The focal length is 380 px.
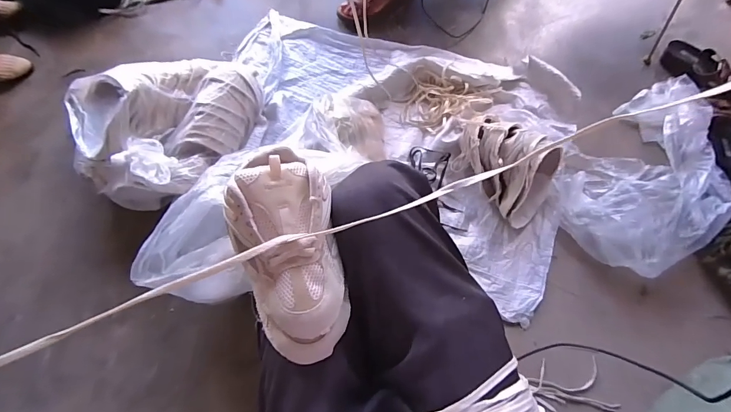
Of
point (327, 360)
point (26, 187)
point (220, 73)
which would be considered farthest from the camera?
point (26, 187)

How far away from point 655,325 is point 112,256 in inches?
52.82

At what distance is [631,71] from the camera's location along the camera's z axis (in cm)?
111.6

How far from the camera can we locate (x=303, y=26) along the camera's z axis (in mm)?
1187

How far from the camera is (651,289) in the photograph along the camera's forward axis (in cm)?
89.9

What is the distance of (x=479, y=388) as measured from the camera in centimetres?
39.0

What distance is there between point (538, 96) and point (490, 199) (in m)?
0.370

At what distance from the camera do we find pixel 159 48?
123.9 centimetres

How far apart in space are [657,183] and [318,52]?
988 millimetres

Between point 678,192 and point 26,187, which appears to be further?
point 26,187

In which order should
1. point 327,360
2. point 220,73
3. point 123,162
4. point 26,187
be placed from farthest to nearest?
point 26,187 > point 220,73 > point 123,162 > point 327,360

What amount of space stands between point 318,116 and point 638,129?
2.894 ft

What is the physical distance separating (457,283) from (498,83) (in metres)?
0.817

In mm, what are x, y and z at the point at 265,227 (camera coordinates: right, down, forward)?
(-105, 22, 402)

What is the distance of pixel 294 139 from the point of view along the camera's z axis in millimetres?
997

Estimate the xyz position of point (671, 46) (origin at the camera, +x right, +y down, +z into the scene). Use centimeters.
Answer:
(86.8, -45.1, 109.5)

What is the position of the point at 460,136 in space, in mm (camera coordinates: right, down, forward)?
(253, -185, 1021)

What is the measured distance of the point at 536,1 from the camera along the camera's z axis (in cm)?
126.0

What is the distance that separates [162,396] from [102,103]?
2.287ft

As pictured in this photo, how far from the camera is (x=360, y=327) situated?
42.4 centimetres

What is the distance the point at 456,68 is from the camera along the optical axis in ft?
3.572

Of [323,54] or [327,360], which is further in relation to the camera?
[323,54]
